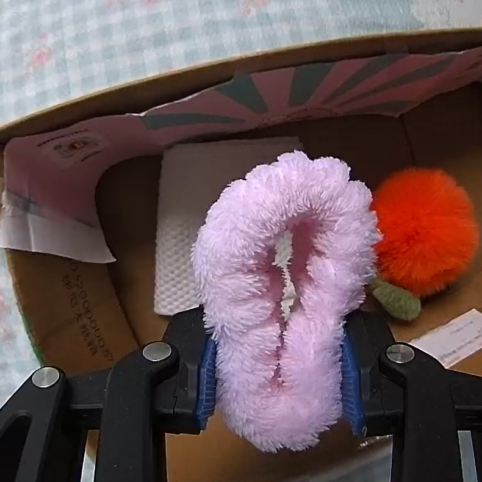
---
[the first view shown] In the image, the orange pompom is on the right.
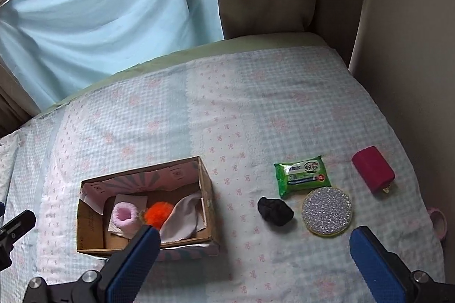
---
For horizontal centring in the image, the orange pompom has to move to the right.
